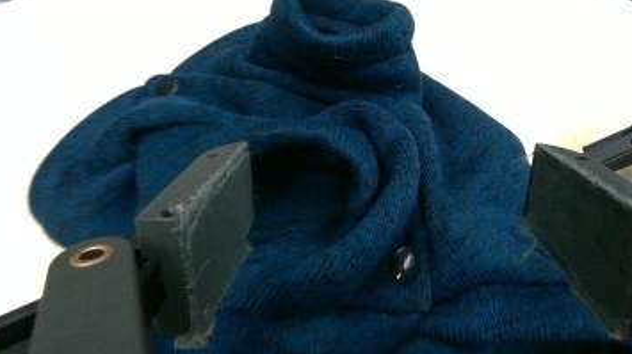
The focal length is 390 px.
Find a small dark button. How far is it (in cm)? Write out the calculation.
Position in the image: (405, 262)
Endpoints: (405, 248), (405, 281)
Size in the image = 281 - 248 = 33 px
Actual size ≈ 1.1 cm
Distance from the camera = focal length · actual size / size in the image = 390 · 1.1 / 33 = 13.0 cm
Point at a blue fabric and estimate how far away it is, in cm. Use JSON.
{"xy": [390, 169], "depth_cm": 13.9}
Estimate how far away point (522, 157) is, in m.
0.188
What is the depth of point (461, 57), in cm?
25.4
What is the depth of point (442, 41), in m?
0.260
